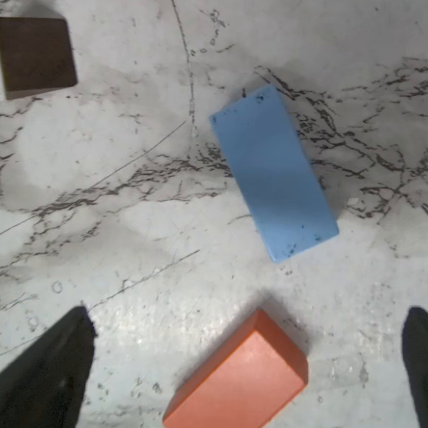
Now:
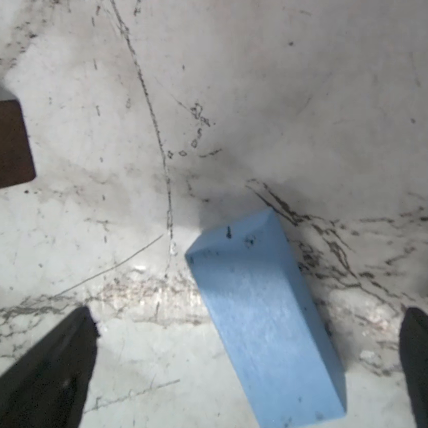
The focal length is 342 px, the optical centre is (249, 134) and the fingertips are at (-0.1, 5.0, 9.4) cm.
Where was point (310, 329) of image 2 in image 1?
[312, 172]
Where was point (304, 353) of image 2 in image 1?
[306, 186]
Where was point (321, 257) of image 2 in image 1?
[314, 123]
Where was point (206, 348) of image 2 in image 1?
[222, 217]
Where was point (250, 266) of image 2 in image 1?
[263, 120]
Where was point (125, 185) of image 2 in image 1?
[154, 82]
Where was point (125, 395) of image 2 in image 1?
[149, 273]
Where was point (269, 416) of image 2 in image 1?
[278, 244]
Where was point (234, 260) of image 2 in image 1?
[248, 116]
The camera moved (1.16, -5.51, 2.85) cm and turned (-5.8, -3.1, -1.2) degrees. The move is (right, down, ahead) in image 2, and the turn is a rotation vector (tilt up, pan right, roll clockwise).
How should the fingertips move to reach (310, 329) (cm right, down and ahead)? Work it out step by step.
In image 1: (312, 172)
Lens distortion: small
Without the rotation = (312, 172) rotated by (5.8, 3.1, 1.2) degrees = (330, 139)
Shift in y = 139 - 329 = -190 px
Pixels from centre = 139 - 134 = 5 px
Depth = (focal length × move down - pixels from centre × move ahead) / shift = (342 × (-5.51) - 5 × 2.85) / (-190) = (-1884.42 - 14.25) / (-190) = -1898.67 / (-190) = 10.0 cm
Right of the camera ≈ 1.8 cm
Down from the camera ≈ 5.3 cm
From the fingertips = (right, down, depth) - fingertips = (1.8, 5.3, 10.0) - (-0.1, 5.0, 9.4) = (1.9, 0.3, 0.6) cm
Between the fingers? yes
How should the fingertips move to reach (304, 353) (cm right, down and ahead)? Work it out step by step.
In image 1: (306, 186)
Lens distortion: small
Without the rotation = (306, 186) rotated by (5.8, 3.1, 1.2) degrees = (324, 153)
Shift in y = 153 - 353 = -200 px
Pixels from centre = 153 - 134 = 19 px
Depth = (focal length × move down - pixels from centre × move ahead) / shift = (342 × (-5.51) - 19 × 2.85) / (-200) = (-1884.42 - 54.15) / (-200) = -1938.57 / (-200) = 9.7 cm
Right of the camera ≈ 1.6 cm
Down from the camera ≈ 5.8 cm
From the fingertips = (right, down, depth) - fingertips = (1.6, 5.8, 9.7) - (-0.1, 5.0, 9.4) = (1.7, 0.8, 0.3) cm
Between the fingers? yes
